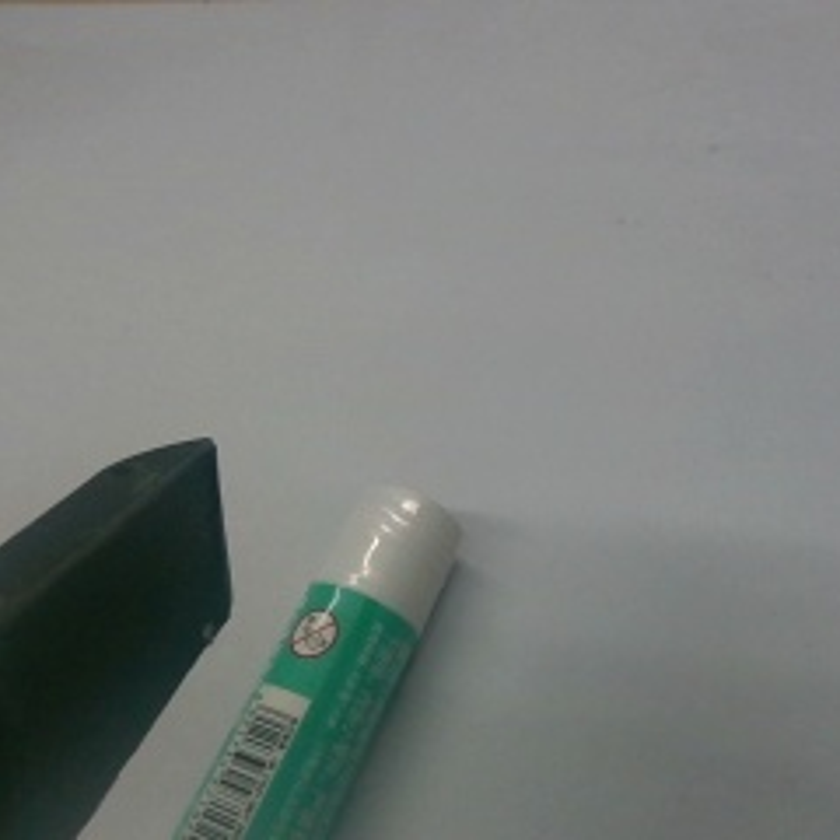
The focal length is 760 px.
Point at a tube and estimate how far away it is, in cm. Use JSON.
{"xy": [330, 698], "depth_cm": 14.1}
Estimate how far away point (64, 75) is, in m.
0.36
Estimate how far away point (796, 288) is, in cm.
22.3
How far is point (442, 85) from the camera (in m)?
0.32
